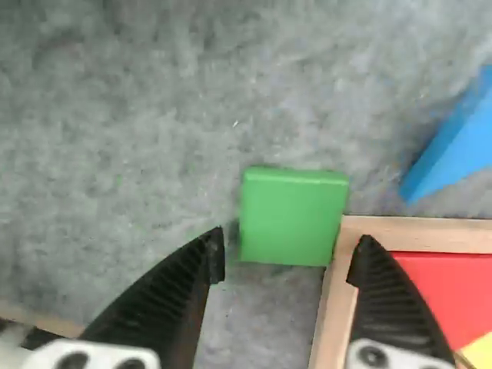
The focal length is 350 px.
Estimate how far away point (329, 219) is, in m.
0.120
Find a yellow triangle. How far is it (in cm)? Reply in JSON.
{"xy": [477, 353], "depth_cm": 14.8}
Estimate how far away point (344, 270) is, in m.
0.130
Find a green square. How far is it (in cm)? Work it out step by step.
Position in the image: (293, 207)
Edge pixels: (240, 213), (339, 220)
Apparent span = √((339 - 240)² + (220 - 213)²) = 99 px
Real span ≈ 3.4 cm
Distance = focal length × real span / apparent span = 350 × 3.4 / 99 = 12.0 cm
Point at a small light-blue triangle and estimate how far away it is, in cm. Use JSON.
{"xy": [458, 151], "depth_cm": 11.0}
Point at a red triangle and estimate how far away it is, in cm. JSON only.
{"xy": [453, 282], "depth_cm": 13.3}
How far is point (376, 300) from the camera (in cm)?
9.1
